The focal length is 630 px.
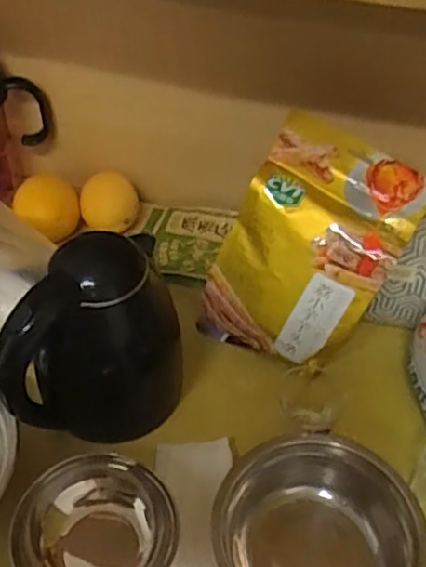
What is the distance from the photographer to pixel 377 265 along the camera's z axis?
64.8 cm

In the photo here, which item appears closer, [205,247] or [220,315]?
[220,315]

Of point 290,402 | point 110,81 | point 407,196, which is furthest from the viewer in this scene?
point 110,81

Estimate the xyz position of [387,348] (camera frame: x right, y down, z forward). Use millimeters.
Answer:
(216, 81, 781)

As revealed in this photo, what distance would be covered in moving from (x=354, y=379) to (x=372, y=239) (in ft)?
0.599

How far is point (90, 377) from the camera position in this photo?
664mm

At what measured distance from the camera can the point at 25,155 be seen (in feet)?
3.116

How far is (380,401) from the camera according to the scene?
726mm

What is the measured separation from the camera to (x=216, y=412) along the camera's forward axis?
71.8 centimetres

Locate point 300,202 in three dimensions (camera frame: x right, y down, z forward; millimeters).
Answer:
(91, -83, 659)

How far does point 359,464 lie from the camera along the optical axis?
61.9cm

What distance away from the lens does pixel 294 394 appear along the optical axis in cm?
71.9

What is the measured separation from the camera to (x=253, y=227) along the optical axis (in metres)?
0.669

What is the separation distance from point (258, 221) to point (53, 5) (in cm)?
37.4

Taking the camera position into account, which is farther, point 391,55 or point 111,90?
point 111,90

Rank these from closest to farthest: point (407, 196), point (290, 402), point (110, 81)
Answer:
point (407, 196), point (290, 402), point (110, 81)

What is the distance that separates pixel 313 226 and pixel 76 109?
423 mm

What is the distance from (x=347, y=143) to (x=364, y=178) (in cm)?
3.9

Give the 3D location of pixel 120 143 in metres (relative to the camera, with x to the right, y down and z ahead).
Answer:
(-0.133, -0.200, 0.919)

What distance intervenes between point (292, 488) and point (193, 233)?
394mm

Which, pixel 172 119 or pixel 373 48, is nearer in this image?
pixel 373 48

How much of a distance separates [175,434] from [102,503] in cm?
14.1

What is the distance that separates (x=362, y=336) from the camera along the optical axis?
78.8 centimetres
